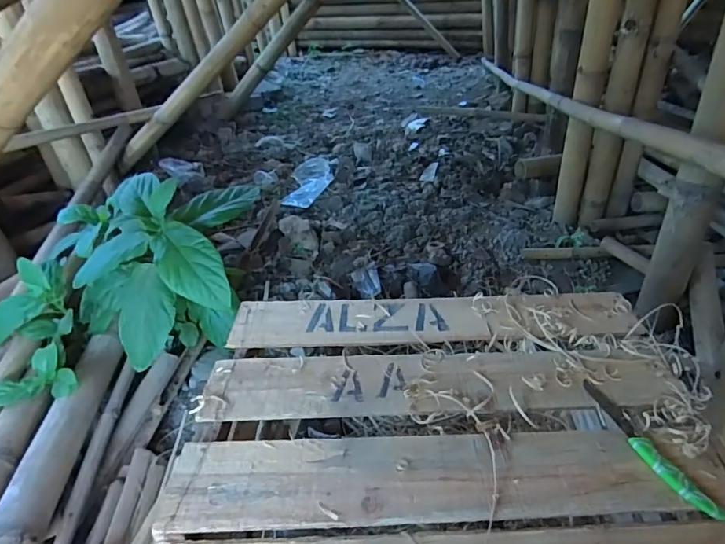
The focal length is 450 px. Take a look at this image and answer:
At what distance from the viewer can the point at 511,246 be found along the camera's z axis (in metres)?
1.430

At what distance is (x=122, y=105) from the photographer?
1960 mm

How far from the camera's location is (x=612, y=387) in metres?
0.532

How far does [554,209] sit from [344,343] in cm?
120.6

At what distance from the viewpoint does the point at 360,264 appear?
141.6 centimetres

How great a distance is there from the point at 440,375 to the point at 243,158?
1.704 m

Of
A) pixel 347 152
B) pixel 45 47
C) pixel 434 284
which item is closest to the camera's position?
pixel 45 47

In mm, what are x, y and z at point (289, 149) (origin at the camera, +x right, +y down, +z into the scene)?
(-327, -558, 2101)

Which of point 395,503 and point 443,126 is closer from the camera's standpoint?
point 395,503

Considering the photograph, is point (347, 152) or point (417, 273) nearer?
point (417, 273)

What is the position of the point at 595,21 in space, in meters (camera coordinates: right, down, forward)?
(0.646, -0.693, 1.215)

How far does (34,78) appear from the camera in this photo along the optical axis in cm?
62.6

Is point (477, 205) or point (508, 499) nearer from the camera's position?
point (508, 499)

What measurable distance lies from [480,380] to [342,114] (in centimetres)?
227.6

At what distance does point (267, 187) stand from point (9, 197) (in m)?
0.785

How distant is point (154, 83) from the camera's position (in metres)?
2.147

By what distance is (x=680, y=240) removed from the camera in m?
1.017

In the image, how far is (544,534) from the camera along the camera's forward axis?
0.429 meters

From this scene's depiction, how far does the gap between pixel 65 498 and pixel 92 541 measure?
83mm

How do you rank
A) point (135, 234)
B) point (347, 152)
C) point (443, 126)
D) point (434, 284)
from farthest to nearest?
point (443, 126), point (347, 152), point (434, 284), point (135, 234)

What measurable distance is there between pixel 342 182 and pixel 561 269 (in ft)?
3.018

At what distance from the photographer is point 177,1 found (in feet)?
7.300

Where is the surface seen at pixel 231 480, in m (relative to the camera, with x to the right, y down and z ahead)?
(-0.135, 0.217, 0.483)
